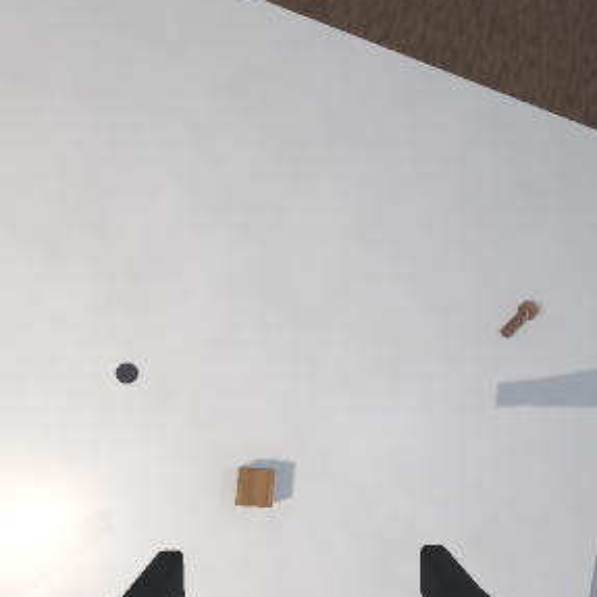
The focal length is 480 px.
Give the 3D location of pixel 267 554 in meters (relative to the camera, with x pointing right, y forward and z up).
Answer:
(-0.027, 0.392, -0.228)

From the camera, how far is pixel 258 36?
55.5 centimetres

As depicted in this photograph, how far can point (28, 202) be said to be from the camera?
470 millimetres

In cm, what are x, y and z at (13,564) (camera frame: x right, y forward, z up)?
(-23.3, 36.9, -22.0)

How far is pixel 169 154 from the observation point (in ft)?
1.646

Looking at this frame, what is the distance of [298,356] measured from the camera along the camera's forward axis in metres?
0.453

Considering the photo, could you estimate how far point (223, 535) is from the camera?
394 mm

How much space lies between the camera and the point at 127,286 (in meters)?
0.456

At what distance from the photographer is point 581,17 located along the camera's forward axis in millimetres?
1761

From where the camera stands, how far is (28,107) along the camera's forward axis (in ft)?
1.638
